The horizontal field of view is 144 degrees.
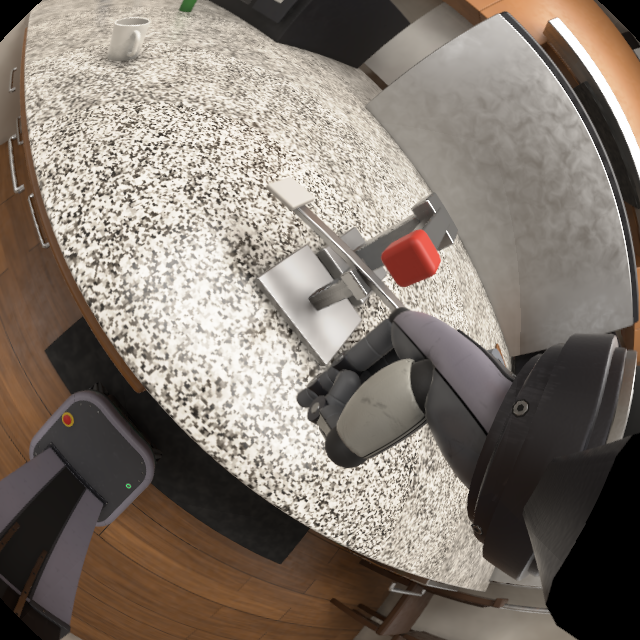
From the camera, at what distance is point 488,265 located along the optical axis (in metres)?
0.89

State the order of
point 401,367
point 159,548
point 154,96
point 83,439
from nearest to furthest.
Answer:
point 401,367, point 154,96, point 83,439, point 159,548

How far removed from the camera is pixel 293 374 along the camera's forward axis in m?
0.32

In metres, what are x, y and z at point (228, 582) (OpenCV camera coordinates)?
(-0.474, 1.360, 0.755)

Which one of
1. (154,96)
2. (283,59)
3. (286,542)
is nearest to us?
(154,96)

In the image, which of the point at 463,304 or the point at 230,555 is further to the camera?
the point at 230,555

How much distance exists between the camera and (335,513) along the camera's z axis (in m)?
0.30

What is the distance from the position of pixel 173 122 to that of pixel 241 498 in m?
1.36

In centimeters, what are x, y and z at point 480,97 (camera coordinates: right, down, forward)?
(55.4, -76.8, 51.3)

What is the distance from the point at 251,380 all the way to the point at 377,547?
38.7 cm

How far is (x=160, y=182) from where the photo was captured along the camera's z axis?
26.2 centimetres

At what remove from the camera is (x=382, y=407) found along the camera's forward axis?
0.248 feet

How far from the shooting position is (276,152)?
40.4cm

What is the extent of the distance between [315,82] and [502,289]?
1.10m

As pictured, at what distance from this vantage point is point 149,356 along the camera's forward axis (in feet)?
0.73

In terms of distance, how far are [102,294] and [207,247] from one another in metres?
0.14

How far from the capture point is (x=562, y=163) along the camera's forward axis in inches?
18.53

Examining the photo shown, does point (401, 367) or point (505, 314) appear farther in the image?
point (505, 314)

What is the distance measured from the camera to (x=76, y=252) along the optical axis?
7.30 inches

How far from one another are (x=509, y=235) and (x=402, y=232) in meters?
0.79

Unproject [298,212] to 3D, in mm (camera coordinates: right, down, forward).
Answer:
(-24, -122, 272)

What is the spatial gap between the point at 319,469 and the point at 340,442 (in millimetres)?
272

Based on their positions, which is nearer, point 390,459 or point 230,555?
point 390,459
